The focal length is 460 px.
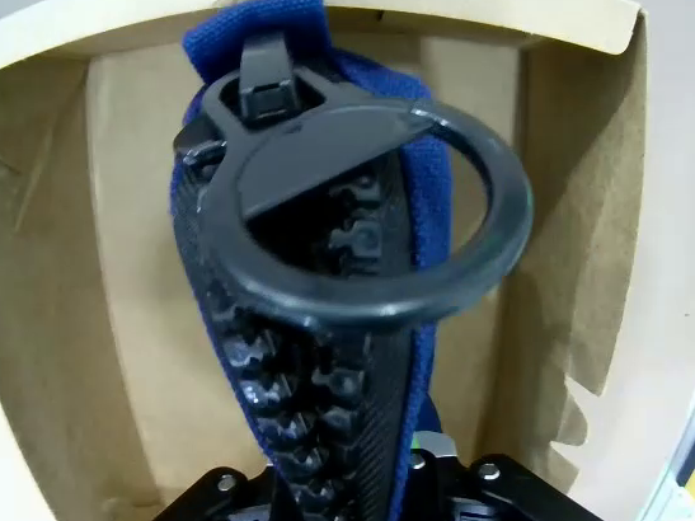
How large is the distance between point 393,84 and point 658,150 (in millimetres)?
158

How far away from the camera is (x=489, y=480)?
0.097 m

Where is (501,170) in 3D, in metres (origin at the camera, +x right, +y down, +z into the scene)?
(0.022, -0.013, 0.063)

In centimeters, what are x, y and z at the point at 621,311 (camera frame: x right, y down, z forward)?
(7.2, 1.3, 10.6)

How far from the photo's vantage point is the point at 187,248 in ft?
0.218

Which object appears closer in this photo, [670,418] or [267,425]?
[267,425]

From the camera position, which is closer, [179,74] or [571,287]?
[571,287]

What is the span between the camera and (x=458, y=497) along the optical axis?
0.317 ft

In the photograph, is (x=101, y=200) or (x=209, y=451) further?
(x=209, y=451)

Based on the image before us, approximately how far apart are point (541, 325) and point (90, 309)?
0.181 meters

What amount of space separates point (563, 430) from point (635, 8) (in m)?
0.123

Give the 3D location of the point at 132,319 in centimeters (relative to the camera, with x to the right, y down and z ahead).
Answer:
(-9.9, 2.6, 19.6)

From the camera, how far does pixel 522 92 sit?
0.166m

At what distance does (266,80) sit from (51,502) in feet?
0.543

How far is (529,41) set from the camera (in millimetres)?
146

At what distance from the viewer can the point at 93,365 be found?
0.580 ft

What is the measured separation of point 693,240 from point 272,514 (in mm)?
225

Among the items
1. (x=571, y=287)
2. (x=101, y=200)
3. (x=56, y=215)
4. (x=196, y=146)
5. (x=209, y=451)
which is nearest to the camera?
(x=196, y=146)

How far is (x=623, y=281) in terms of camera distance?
0.345ft

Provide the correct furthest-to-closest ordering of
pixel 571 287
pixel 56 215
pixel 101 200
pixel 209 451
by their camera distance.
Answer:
pixel 209 451
pixel 101 200
pixel 56 215
pixel 571 287

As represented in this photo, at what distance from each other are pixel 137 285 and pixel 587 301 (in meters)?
0.177

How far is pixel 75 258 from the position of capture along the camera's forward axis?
0.548 ft

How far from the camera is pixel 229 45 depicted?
80 millimetres
